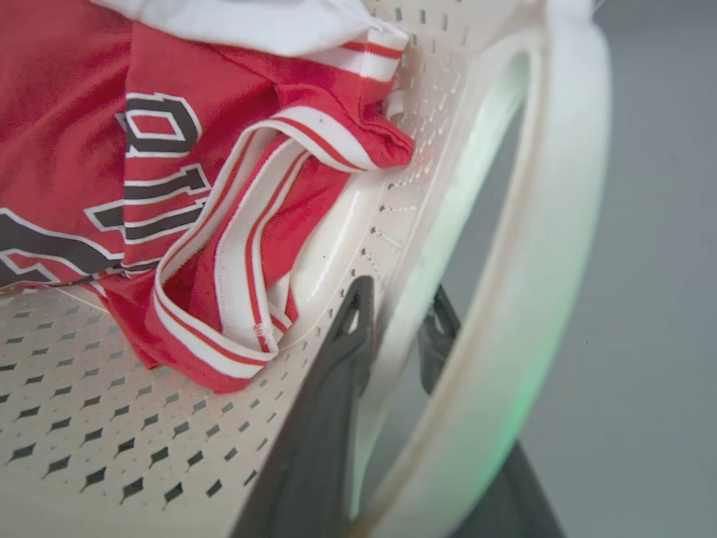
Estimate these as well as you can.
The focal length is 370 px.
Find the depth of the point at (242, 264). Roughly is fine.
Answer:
211 millimetres
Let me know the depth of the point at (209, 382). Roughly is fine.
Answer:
204 millimetres
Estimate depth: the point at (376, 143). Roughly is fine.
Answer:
192 millimetres
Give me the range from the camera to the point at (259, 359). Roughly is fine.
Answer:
211 millimetres
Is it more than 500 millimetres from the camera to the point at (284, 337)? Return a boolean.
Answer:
false
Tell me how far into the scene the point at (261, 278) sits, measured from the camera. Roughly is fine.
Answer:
218 millimetres
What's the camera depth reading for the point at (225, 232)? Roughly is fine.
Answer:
201 millimetres
